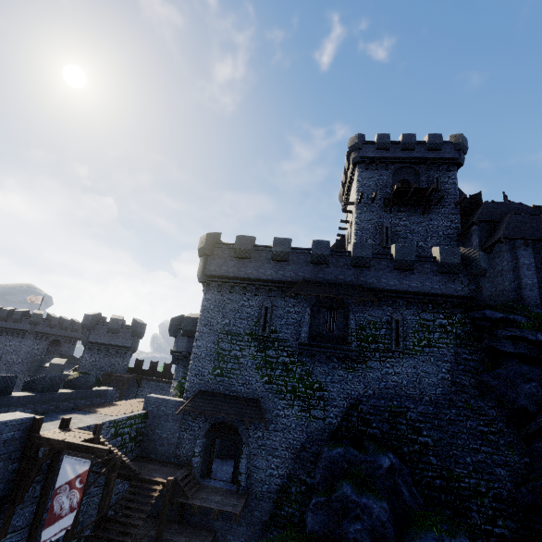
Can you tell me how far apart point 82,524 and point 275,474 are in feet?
35.1

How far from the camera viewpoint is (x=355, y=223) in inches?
1176

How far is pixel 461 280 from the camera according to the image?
2088 centimetres

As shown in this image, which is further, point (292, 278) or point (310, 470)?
point (292, 278)

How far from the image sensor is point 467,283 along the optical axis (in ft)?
68.1

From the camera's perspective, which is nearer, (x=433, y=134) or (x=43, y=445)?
(x=43, y=445)

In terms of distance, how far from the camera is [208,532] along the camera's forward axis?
1764cm

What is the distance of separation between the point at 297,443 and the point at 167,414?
9.14 m

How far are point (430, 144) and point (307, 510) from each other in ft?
108

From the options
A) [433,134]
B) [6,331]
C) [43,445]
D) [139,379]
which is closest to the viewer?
[43,445]

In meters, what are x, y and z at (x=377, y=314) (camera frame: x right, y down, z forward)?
(7.61, 3.18, 21.15)

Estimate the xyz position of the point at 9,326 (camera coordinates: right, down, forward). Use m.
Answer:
(-40.20, 8.68, 44.90)

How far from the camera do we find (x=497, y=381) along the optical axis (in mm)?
18393

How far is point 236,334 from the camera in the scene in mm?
21868

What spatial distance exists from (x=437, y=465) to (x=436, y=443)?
116 centimetres

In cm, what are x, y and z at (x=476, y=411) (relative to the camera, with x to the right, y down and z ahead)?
(1264, 865, 1813)

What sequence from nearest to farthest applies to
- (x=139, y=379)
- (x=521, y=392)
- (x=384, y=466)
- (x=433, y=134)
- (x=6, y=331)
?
(x=384, y=466), (x=521, y=392), (x=433, y=134), (x=139, y=379), (x=6, y=331)

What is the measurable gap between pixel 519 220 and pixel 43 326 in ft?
200

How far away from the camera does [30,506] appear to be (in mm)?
11997

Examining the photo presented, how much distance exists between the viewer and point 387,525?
14098 mm

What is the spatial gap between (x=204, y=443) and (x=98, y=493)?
21.4ft

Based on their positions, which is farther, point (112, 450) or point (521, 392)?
point (521, 392)

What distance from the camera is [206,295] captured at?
23190mm
